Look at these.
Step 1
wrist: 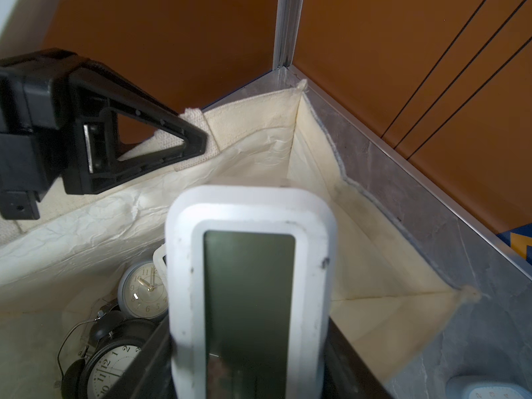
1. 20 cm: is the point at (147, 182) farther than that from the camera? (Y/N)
N
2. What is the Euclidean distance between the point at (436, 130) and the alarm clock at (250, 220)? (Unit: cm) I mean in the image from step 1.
53.3
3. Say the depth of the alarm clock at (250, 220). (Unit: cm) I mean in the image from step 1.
5.9
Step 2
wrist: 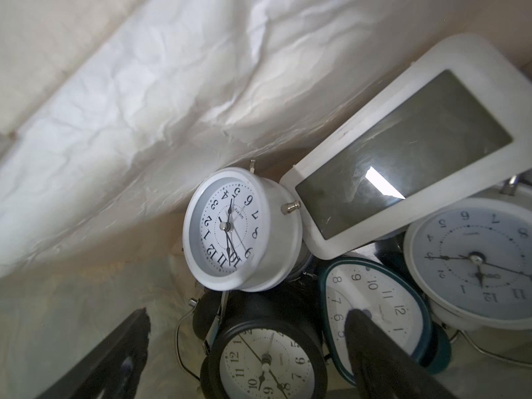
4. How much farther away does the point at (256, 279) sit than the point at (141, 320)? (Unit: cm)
6.3
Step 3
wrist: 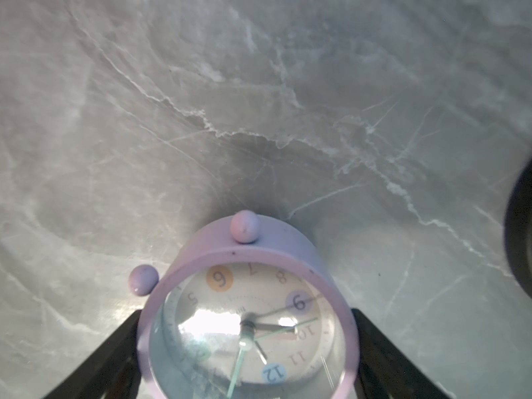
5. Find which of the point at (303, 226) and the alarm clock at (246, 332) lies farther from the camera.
point at (303, 226)
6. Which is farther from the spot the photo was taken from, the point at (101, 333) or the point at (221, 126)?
point at (101, 333)
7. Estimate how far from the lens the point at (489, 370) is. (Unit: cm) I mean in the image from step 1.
36.3
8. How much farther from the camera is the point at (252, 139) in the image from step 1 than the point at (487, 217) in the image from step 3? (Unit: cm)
5.0
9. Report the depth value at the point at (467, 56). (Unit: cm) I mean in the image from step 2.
11.5
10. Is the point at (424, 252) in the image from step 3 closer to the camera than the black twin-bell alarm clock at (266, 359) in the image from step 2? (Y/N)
Y
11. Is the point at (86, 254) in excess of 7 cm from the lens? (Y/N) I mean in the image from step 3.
Y
